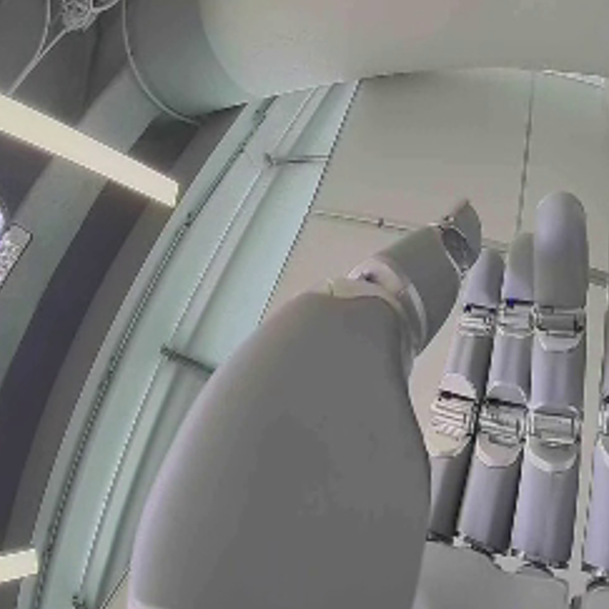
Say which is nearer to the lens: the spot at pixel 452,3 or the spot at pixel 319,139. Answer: the spot at pixel 452,3
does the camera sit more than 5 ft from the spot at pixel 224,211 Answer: yes
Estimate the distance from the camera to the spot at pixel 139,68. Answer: 5.9 ft
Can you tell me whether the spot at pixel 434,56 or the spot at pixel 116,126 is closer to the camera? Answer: the spot at pixel 434,56
